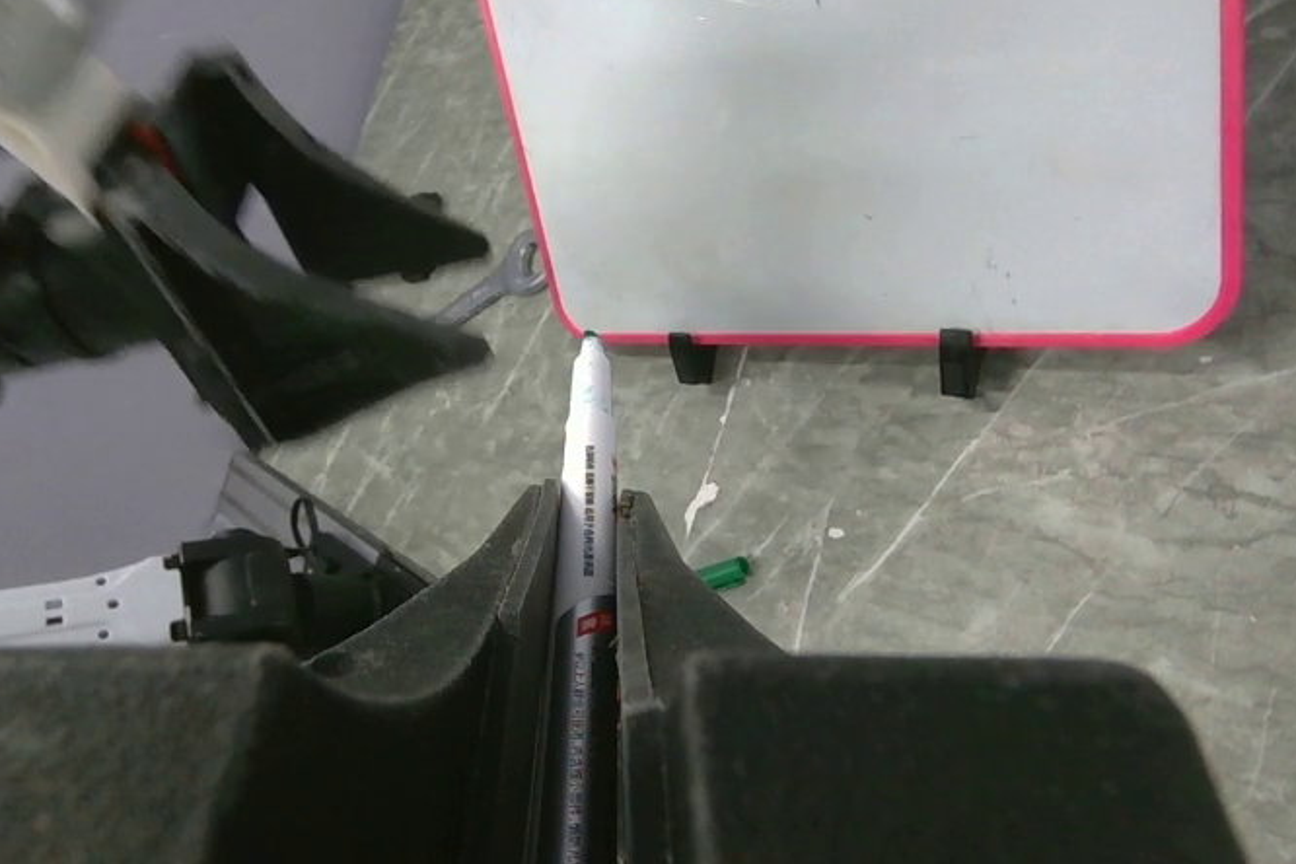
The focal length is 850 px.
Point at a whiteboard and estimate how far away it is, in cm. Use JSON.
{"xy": [878, 137], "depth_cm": 35.4}
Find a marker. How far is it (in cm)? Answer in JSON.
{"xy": [580, 736], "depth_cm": 10.3}
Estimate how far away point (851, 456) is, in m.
0.417
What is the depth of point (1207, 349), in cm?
32.9
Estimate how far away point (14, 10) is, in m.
0.215
